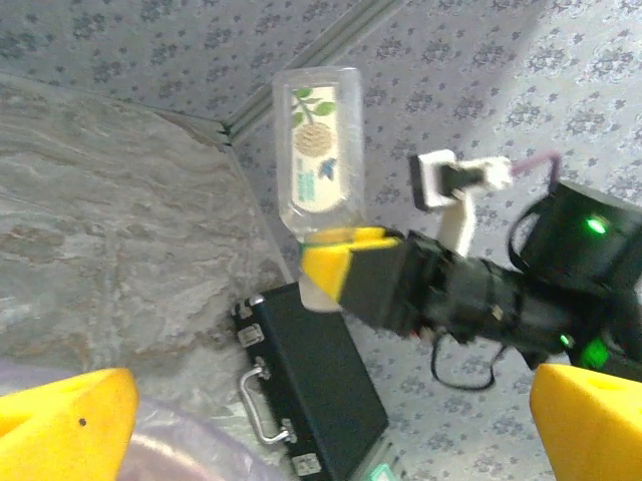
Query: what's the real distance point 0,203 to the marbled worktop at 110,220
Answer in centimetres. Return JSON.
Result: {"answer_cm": 11.7}
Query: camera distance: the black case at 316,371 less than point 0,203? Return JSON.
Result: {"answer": false}
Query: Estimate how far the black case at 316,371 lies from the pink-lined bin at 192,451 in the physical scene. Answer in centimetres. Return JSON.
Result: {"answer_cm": 48.0}
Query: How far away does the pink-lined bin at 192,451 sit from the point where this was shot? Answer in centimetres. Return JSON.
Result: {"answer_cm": 14.0}
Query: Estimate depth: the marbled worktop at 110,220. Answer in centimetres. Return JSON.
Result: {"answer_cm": 51.2}
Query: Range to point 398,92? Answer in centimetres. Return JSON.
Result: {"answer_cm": 71.4}
